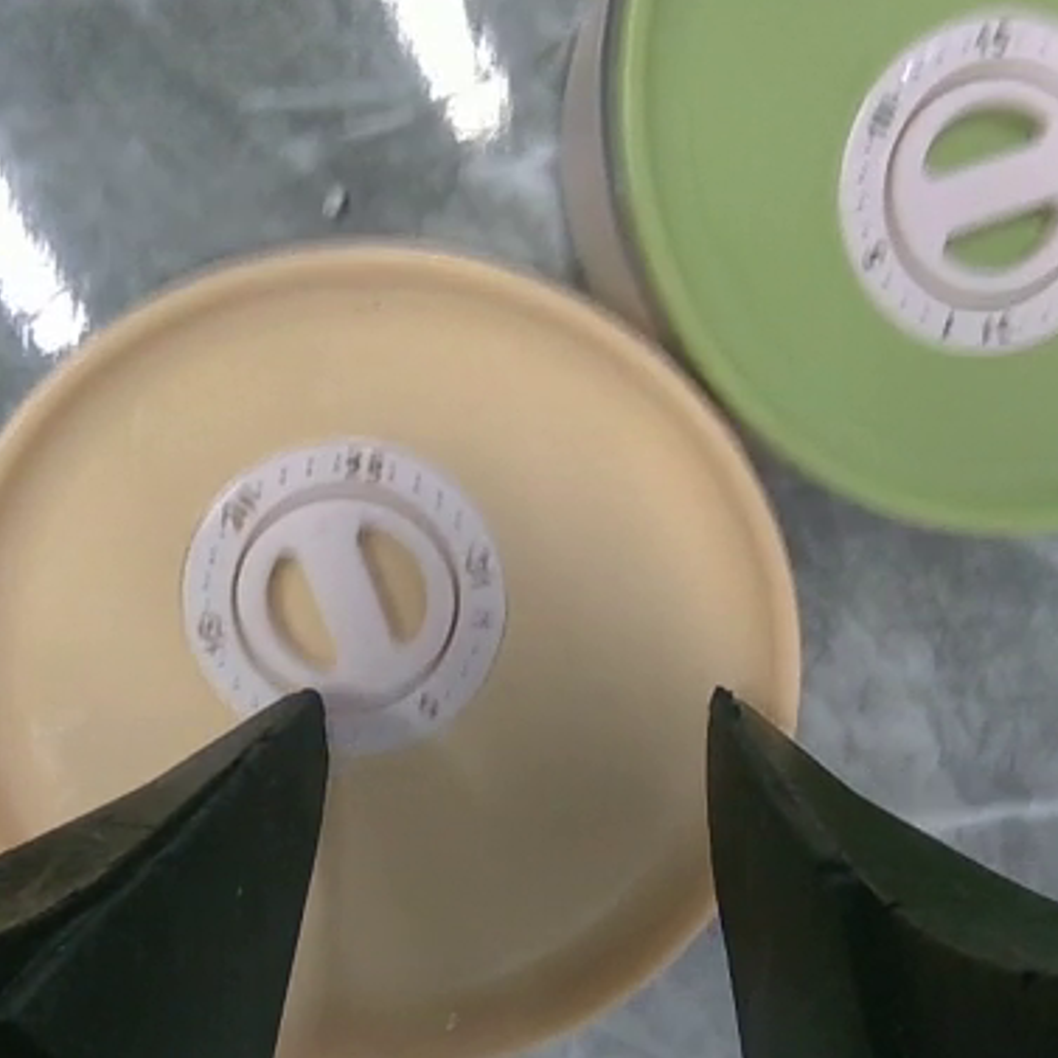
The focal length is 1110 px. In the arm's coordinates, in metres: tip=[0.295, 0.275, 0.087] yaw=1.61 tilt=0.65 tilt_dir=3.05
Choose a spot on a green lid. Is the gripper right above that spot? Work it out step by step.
Green lid: pixel (1017, 214)
Spot straight below the gripper: (506, 712)
Gap right in the picture ~ 0.069 m
Gap up in the picture ~ 0.066 m
Picture right, in the arm's axes = (cos(yaw), sin(yaw)) = (cos(1.61), sin(1.61)) = (-0.039, 0.999)
Picture up, in the arm's axes = (-sin(yaw), cos(yaw)) = (-0.999, -0.039)
Move = gap right * picture right + gap up * picture up = 0.069 * (-0.039, 0.999) + 0.066 * (-0.999, -0.039) = (-0.069, 0.066) m
Target = tip + move = (0.295, 0.275) + (-0.069, 0.066) = (0.226, 0.341) m
Distance to move = sqrt((-0.069)**2 + 0.066**2) = 0.095 m
Lined up (within 0.02 m)? 0.095 >= 0.02, so no
